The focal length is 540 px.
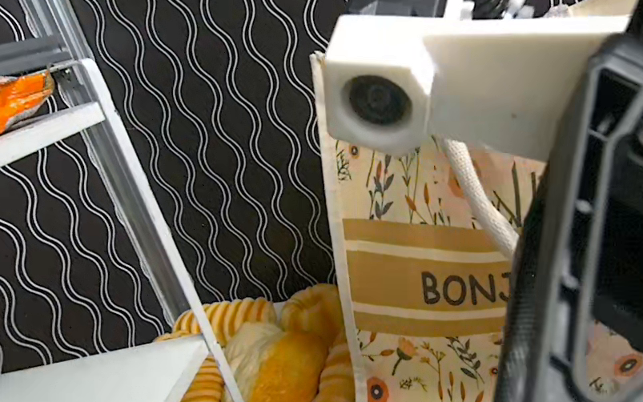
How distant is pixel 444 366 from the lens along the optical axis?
0.46 m

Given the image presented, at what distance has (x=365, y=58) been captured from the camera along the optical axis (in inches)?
5.96

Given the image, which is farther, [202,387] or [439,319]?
[202,387]

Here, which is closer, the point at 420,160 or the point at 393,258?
the point at 420,160

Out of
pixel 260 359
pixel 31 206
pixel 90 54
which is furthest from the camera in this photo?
pixel 90 54

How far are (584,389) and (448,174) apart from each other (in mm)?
301

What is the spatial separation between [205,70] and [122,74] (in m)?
0.12

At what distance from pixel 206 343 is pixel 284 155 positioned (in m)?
0.33

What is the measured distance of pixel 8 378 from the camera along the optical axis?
1.516 ft

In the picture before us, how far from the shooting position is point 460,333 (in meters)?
0.43

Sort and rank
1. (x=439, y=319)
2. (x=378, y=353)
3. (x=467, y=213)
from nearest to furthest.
1. (x=467, y=213)
2. (x=439, y=319)
3. (x=378, y=353)

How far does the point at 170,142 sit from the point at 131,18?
0.15m

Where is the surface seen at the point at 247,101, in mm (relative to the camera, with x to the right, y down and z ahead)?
(-86, -115, 701)

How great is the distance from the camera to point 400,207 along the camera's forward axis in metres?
0.41

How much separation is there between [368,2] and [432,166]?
24.0 centimetres

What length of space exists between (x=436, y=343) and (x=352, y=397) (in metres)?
0.12

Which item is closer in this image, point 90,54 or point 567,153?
point 567,153

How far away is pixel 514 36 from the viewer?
0.14 m

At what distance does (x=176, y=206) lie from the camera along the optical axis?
31.84 inches

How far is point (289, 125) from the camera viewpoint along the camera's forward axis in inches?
27.26

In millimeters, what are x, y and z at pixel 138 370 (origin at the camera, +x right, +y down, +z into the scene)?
(-128, 115, 403)

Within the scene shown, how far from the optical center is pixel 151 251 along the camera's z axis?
81.0cm

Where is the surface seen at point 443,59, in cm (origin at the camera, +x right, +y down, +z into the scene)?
(3.5, -3.7, 15.1)
